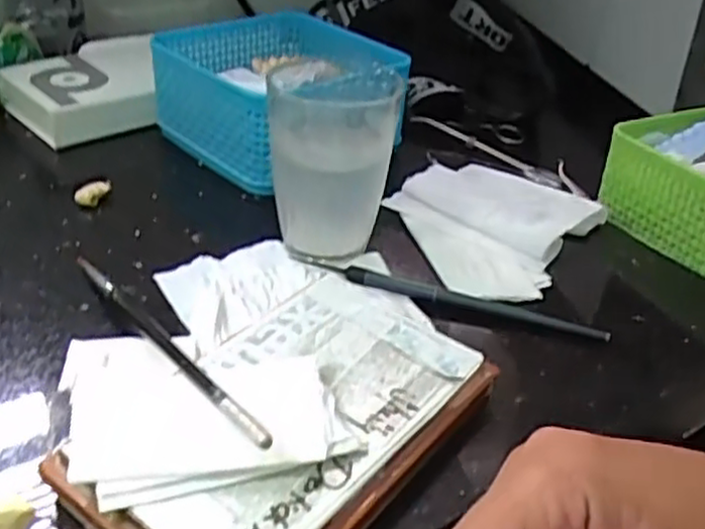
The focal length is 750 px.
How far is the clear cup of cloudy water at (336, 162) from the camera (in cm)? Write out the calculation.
Edge pixels: (328, 61), (328, 264)
Real size parallel to the image plane ≈ 10.6 cm
Apparent size = 264 − 61 = 203 px
Depth = focal length × real size / apparent size = 750 × 10.6 / 203 = 39.2 cm
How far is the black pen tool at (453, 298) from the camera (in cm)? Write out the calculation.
Edge pixels: (300, 261), (611, 337)
Real size parallel to the image plane ≈ 15.9 cm
Apparent size = √((611 − 300)² + (337 − 261)²) = 320 px
Depth = focal length × real size / apparent size = 750 × 15.9 / 320 = 37.3 cm
